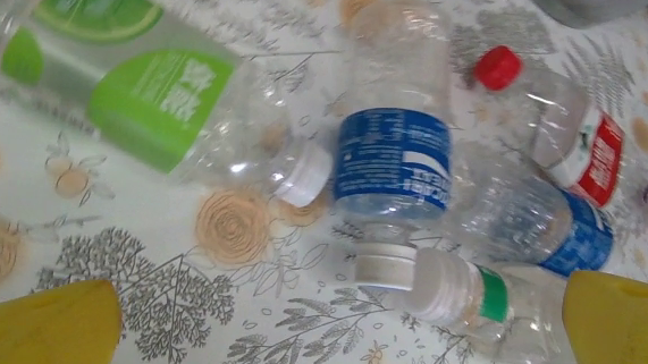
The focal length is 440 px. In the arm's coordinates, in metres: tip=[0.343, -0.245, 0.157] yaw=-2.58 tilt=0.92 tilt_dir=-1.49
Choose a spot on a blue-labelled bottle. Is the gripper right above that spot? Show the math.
Blue-labelled bottle: at (394, 158)
Spot straight below the gripper: (182, 293)
Gap right in the image: about 0.082 m
Gap up in the image: about 0.063 m
Image right, in the arm's axes = (cos(yaw), sin(yaw)) = (cos(-2.58), sin(-2.58)) = (-0.846, -0.533)
Image up, in the arm's axes = (-sin(yaw), cos(yaw)) = (0.533, -0.846)
Move = gap right * image right + gap up * image up = 0.082 * (-0.846, -0.533) + 0.063 * (0.533, -0.846) = (-0.036, -0.097) m
Goal = tip + move = (0.343, -0.245) + (-0.036, -0.097) = (0.307, -0.342) m
Length of the move = sqrt((-0.036)^2 + (-0.097)^2) = 0.103 m
Lined up (within 0.02 m)? 0.103 >= 0.02, so no
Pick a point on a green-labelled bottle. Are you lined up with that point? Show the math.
Green-labelled bottle: at (133, 78)
Spot straight below the gripper: (182, 293)
Gap right in the image: about -0.040 m
Gap up in the image: about 0.078 m
Image right, in the arm's axes = (cos(yaw), sin(yaw)) = (cos(-2.58), sin(-2.58)) = (-0.846, -0.533)
Image up, in the arm's axes = (-sin(yaw), cos(yaw)) = (0.533, -0.846)
Move = gap right * image right + gap up * image up = -0.040 * (-0.846, -0.533) + 0.078 * (0.533, -0.846) = (0.075, -0.045) m
Goal = tip + move = (0.343, -0.245) + (0.075, -0.045) = (0.418, -0.290) m
Length of the move = sqrt(0.075^2 + (-0.045)^2) = 0.087 m
Lined up (within 0.02 m)? 0.087 >= 0.02, so no
